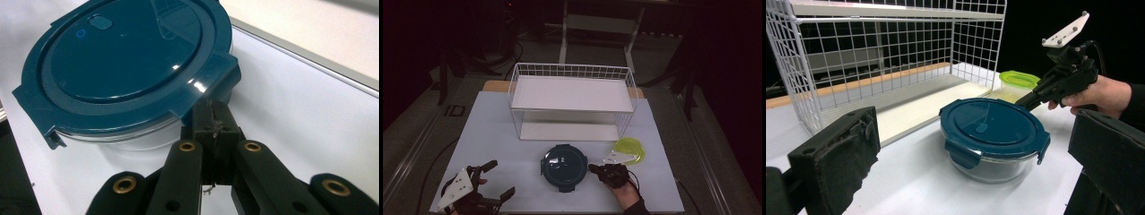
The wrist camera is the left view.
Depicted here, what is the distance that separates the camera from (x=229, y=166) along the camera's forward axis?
78 mm

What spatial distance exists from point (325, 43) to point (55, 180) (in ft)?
0.87

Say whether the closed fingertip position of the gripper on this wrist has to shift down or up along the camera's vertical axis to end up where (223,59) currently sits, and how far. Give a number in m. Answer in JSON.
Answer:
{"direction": "up", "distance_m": 0.031}

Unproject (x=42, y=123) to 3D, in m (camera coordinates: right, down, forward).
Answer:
(-0.075, 0.008, 0.099)

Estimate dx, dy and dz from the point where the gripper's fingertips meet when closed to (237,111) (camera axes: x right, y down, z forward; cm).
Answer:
(3.3, -0.3, 5.8)

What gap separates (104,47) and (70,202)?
4.69 inches

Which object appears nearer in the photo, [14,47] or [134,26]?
[134,26]

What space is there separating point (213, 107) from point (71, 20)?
6.07 inches

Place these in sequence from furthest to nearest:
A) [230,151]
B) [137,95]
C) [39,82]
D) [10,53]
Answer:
[10,53] > [39,82] > [137,95] > [230,151]

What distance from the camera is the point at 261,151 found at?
68 mm

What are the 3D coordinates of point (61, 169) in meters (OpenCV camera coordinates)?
(-0.108, 0.053, 0.163)

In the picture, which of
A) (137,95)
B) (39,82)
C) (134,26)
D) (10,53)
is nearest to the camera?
(137,95)

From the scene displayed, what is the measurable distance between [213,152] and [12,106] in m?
0.24

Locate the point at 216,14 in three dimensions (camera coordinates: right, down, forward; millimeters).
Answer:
(19, -65, 137)

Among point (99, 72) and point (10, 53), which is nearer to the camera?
point (99, 72)

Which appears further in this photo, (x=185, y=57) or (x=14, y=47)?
(x=14, y=47)

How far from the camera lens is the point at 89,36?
5.75 inches

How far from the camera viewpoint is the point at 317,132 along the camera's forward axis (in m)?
0.15

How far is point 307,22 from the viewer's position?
0.20 meters

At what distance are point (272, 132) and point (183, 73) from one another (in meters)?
0.10

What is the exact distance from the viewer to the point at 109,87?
105mm

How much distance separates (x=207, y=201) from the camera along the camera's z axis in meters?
0.14

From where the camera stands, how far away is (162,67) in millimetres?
108

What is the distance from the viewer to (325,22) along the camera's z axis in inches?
7.55

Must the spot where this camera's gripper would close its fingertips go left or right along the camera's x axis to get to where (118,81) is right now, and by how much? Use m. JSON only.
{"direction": "left", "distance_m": 0.048}

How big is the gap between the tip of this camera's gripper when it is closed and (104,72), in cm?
6.5
